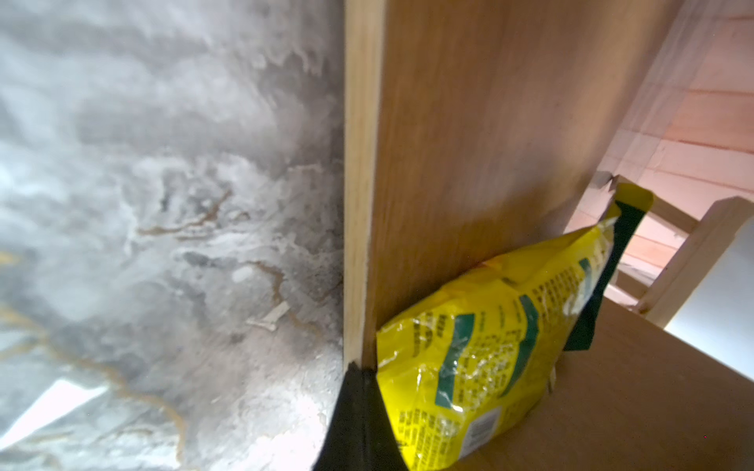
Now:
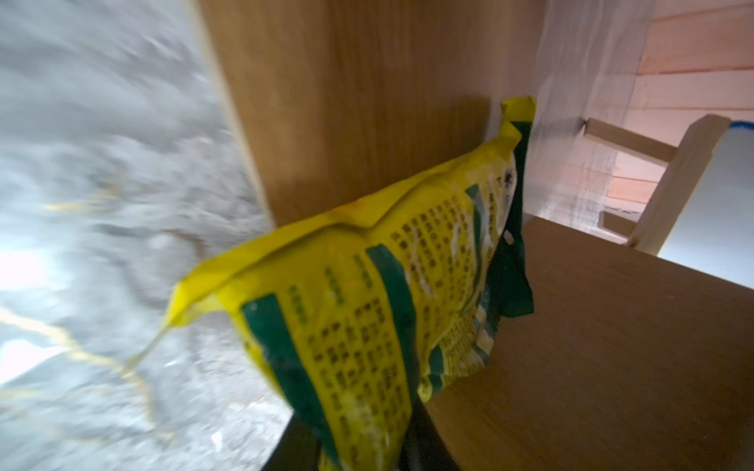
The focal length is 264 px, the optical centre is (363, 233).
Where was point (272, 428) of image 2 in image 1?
[290, 457]
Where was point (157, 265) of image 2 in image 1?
[232, 298]
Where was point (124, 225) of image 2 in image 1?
[211, 254]
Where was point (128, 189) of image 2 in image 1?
[227, 214]
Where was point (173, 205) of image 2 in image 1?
[267, 234]
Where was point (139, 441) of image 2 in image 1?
out of view
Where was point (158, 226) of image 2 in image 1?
[245, 256]
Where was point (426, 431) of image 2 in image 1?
on the gripper
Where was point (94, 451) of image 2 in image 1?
out of view
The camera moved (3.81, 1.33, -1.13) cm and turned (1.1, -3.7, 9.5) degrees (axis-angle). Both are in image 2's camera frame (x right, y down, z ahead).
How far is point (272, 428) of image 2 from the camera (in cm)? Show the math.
Same point in image 1: (290, 457)
Lens distortion: small, but non-square pixels can throw off triangulation
Depth ≈ 14.2 cm
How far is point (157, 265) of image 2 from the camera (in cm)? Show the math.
Same point in image 1: (232, 298)
Lens distortion: small
With the camera's turn undone = (232, 298) rotated by (-1.1, 3.7, -9.5) degrees = (264, 320)
Disparity in x = 264 − 157 = 107 px
Pixels from centre = 264 − 363 = -99 px
Depth = (focal length × move right − pixels from centre × move ahead) ÷ disparity = (264 × 3.81 − (-99) × (-1.13)) ÷ 107 = (1005.84 − 111.87) ÷ 107 = 893.97 ÷ 107 = 8.4 cm
